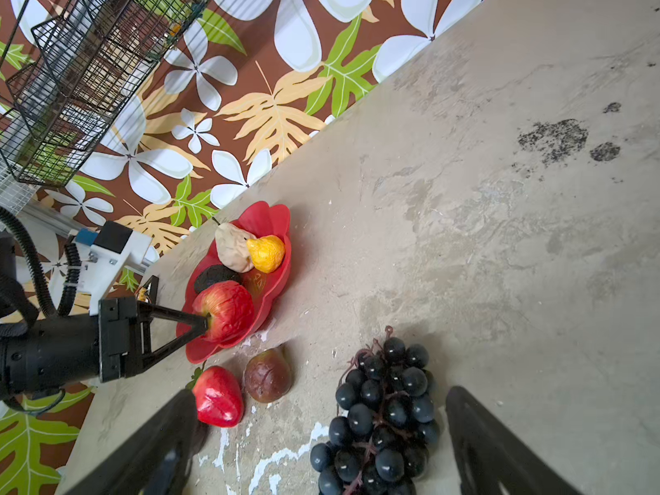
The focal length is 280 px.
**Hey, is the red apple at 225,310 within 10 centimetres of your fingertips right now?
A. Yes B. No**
B.

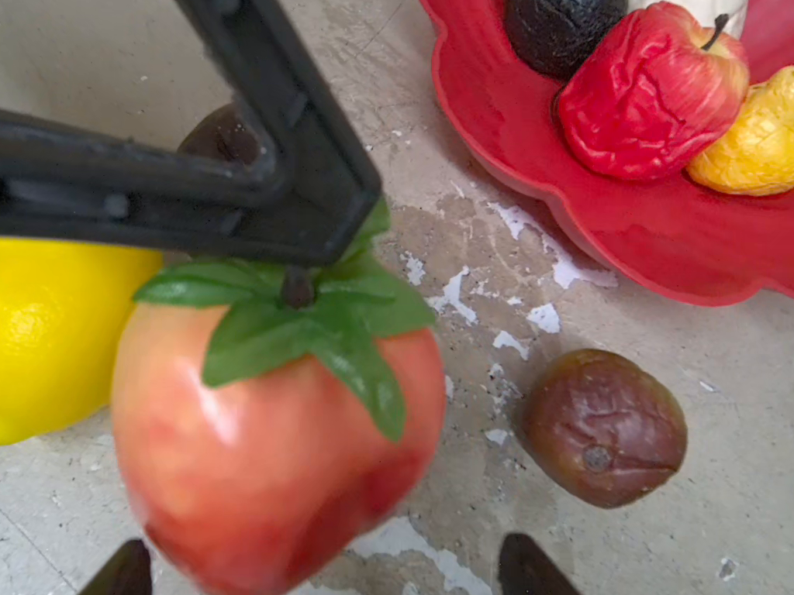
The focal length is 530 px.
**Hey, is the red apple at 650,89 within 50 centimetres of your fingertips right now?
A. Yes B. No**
A.

